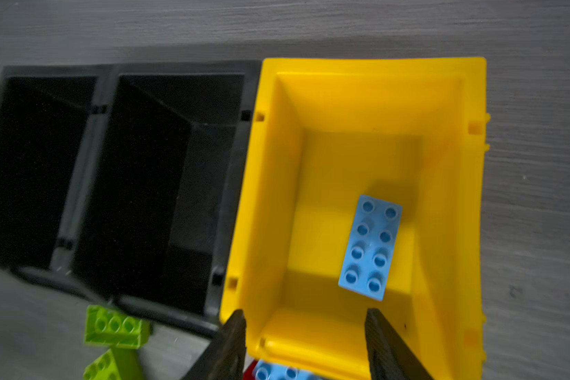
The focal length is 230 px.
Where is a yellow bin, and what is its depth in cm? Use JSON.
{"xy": [375, 129], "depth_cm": 18.6}
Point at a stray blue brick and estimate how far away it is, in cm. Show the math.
Pixel: (371, 246)
Edges: (348, 242), (393, 253)
Apparent span = sqrt((393 - 348)^2 + (253 - 242)^2) = 46 px
True span: about 3.1 cm
Distance = focal length * true span / apparent span = 230 * 3.1 / 46 = 15.5 cm
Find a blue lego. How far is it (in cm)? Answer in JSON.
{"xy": [281, 379], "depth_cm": 16.6}
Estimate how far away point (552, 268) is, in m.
0.16
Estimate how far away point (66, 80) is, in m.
0.19
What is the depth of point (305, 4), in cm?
23.8
